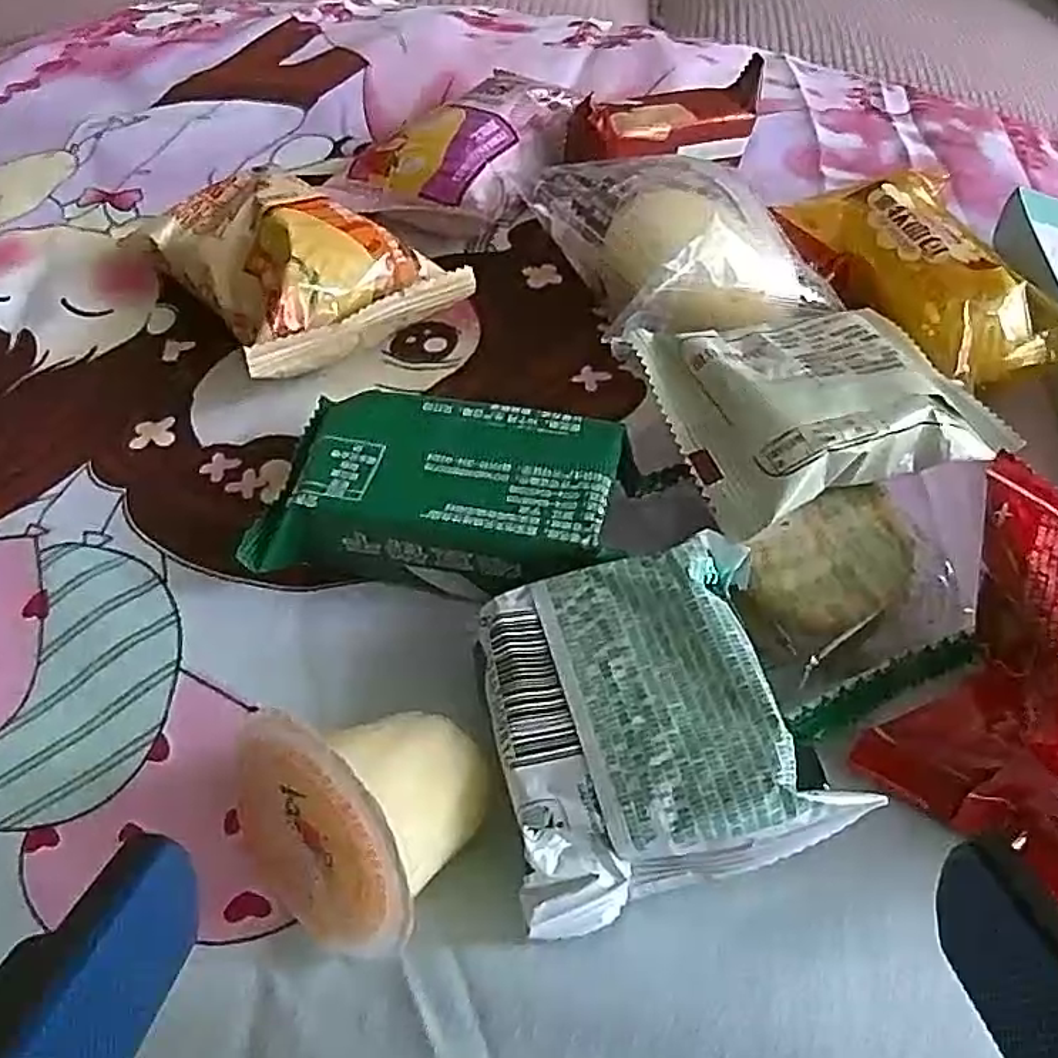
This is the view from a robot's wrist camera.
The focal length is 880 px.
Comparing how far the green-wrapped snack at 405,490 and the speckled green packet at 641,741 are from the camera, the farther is the green-wrapped snack.
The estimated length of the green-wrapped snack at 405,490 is 3 inches.
